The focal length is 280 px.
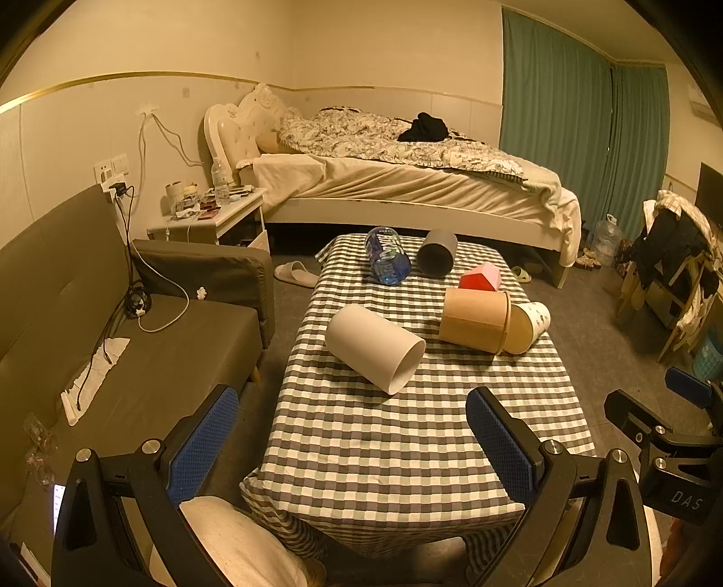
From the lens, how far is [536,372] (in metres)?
0.323

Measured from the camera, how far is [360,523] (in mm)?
198

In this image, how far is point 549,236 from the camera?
1238mm

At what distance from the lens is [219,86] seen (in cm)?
109.0

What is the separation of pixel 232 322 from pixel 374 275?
1.444 feet

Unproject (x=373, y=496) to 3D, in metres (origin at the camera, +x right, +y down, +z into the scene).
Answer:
(0.021, 0.174, 0.215)

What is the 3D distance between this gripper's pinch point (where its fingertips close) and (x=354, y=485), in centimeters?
16.2

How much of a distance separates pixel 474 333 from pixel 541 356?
0.459 ft

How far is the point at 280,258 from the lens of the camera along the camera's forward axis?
5.197ft

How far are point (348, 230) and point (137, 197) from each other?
118.6 centimetres

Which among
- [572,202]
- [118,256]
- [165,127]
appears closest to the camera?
[118,256]

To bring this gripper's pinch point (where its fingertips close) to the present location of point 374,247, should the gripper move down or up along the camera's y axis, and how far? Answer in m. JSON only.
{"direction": "up", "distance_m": 0.145}

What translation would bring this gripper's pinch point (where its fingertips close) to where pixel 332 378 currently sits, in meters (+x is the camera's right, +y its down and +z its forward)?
(-0.022, 0.048, 0.198)

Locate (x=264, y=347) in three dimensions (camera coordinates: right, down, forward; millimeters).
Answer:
(-287, 126, 890)

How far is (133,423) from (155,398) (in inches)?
3.37

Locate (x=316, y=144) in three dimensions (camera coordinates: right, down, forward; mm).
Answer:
(-200, -947, 1385)

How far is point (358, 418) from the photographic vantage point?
28.1cm

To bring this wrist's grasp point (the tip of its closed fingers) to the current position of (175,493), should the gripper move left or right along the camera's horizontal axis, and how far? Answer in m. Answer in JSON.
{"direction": "left", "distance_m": 0.050}

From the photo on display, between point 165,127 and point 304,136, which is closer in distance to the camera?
point 165,127

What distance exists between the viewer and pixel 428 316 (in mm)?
419

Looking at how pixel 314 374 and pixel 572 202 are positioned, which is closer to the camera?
pixel 314 374

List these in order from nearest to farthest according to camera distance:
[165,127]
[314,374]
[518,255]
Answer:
1. [314,374]
2. [165,127]
3. [518,255]

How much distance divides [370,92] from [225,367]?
2.697 metres

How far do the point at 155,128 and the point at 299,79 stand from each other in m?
1.978

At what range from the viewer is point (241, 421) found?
0.797 meters

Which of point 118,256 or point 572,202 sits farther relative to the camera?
point 572,202

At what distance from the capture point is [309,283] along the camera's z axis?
1.370 m
